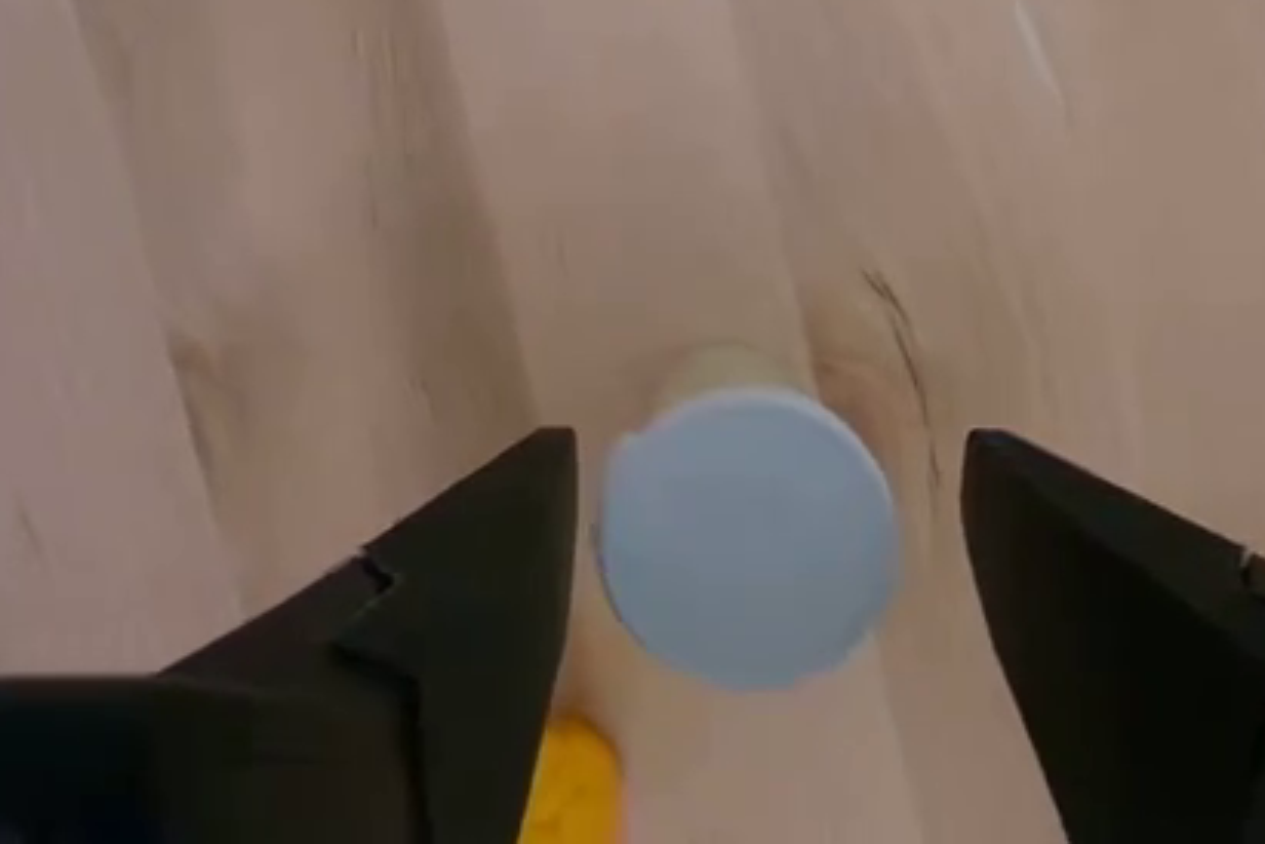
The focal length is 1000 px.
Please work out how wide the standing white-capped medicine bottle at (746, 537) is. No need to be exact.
Approx. 3 cm.
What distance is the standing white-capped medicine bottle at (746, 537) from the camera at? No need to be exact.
Approx. 9 cm.
